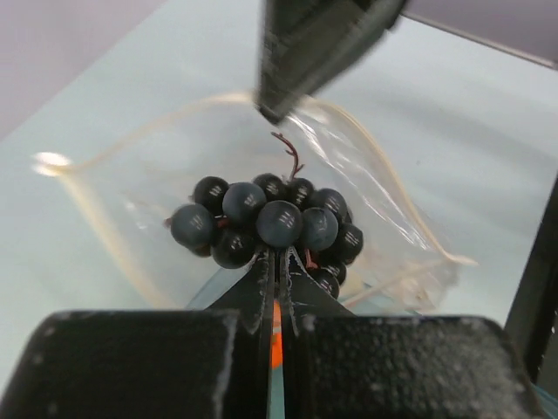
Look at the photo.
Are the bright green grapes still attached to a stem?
The grapes are black, not green.
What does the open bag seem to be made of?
Clear plastic
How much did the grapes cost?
I can't tell the price of the grapes from the photo.
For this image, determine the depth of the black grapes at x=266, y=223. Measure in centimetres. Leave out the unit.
13.5
